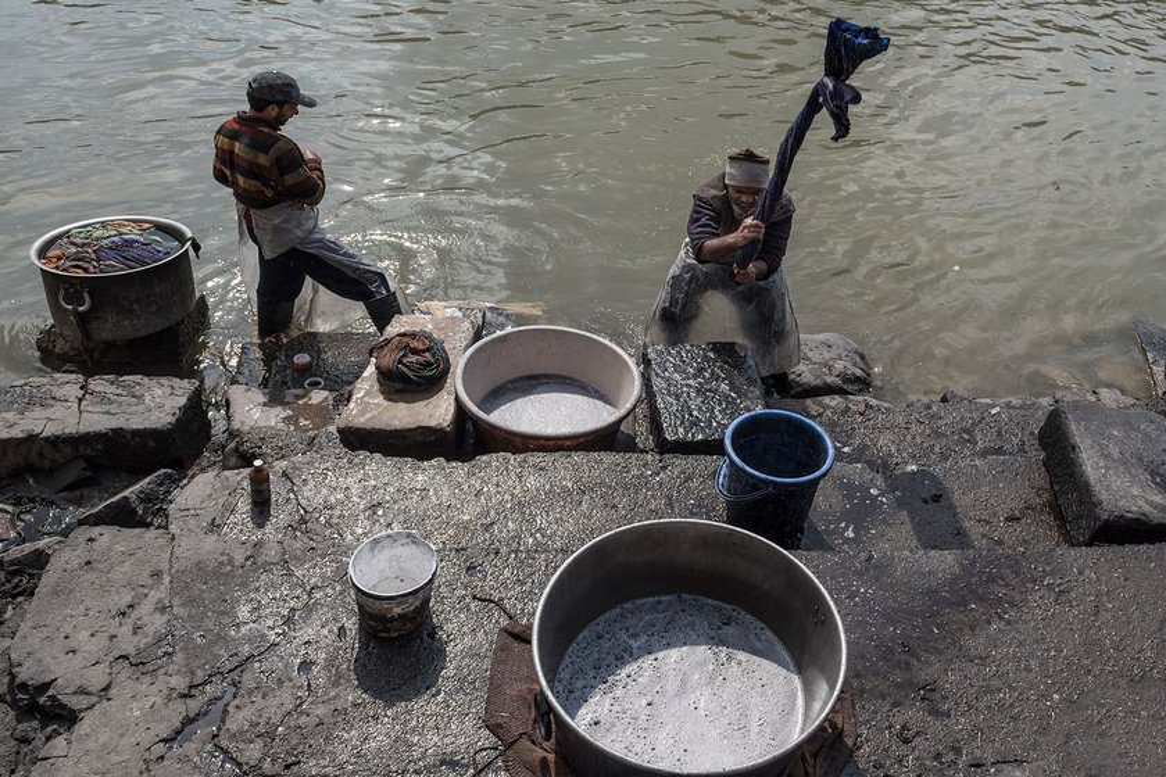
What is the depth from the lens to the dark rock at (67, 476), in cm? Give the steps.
Edges: (38, 490), (90, 466)
True size across the view ≈ 32.2 cm
Apparent size = √((90 - 38)² + (490 - 466)²) = 57 px
Focal length ≈ 860 px
Depth = focal length × true size / apparent size = 860 × 32.2 / 57 = 485.8 cm
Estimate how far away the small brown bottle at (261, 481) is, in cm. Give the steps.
Edges: (258, 458), (261, 505)
True size across the view ≈ 21.7 cm
Apparent size = √((261 - 258)² + (505 - 458)²) = 47 px
Depth = focal length × true size / apparent size = 860 × 21.7 / 47 = 397.1 cm
